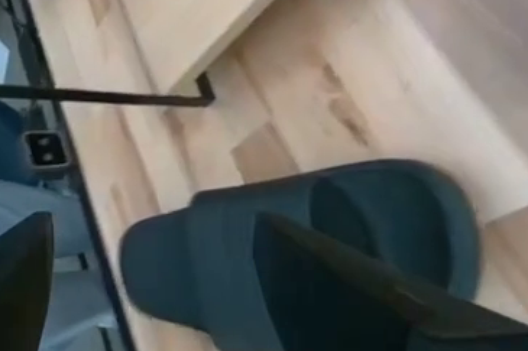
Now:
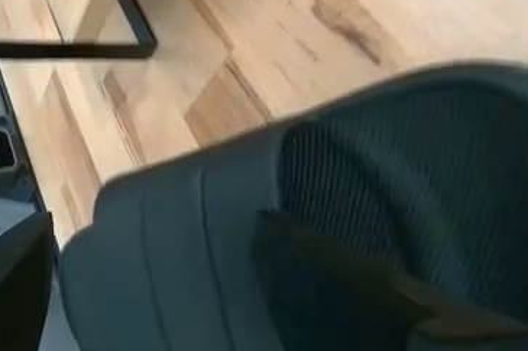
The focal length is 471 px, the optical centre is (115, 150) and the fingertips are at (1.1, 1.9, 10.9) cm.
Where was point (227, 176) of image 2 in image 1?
[283, 203]
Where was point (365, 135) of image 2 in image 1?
[358, 192]
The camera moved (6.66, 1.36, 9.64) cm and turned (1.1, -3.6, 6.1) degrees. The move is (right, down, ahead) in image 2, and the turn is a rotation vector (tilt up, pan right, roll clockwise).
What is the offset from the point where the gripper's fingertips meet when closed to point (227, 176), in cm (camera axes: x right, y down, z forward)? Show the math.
In image 1: (283, 203)
Lens distortion: small
With the camera's turn undone = (283, 203) rotated by (-1.1, 3.6, -6.1) degrees = (323, 193)
Shift in x = 323 - 227 = 96 px
Pixels from centre = 323 - 115 = 208 px
Depth = (focal length × move right - pixels from centre × move ahead) / shift = (471 × 6.66 - 208 × 9.64) / 96 = (3136.86 - 2005.12) / 96 = 1131.74 / 96 = 11.8 cm
Right of the camera = (x - centre x) × depth / focal length = (227 - 115) × 11.8 / 471 = 2.8 cm
Down from the camera = (y - centre y) × depth / focal length = (176 - 150) × 11.8 / 471 = 0.7 cm
Offset = (right, down, depth) - fingertips = (2.8, 0.7, 11.8) - (1.1, 1.9, 10.9) = (1.7, -1.2, 0.9) cm
Between the fingers? maybe
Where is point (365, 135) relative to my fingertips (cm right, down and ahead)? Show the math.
In image 1: (358, 192)
Lens distortion: small
With the camera's turn undone = (358, 192) rotated by (-1.1, 3.6, -6.1) degrees = (401, 174)
Shift in y = 174 - 135 = 39 px
Pixels from centre = 174 - 150 = 24 px
Depth = (focal length × move down - pixels from centre × move ahead) / shift = (471 × 1.36 - 24 × 9.64) / 39 = (640.56 - 231.36) / 39 = 409.2 / 39 = 10.5 cm
Right of the camera = (x - centre x) × depth / focal length = (365 - 115) × 10.5 / 471 = 5.6 cm
Down from the camera = (y - centre y) × depth / focal length = (135 - 150) × 10.5 / 471 = -0.3 cm
Offset = (right, down, depth) - fingertips = (5.6, -0.3, 10.5) - (1.1, 1.9, 10.9) = (4.5, -2.2, -0.4) cm
Between the fingers? no
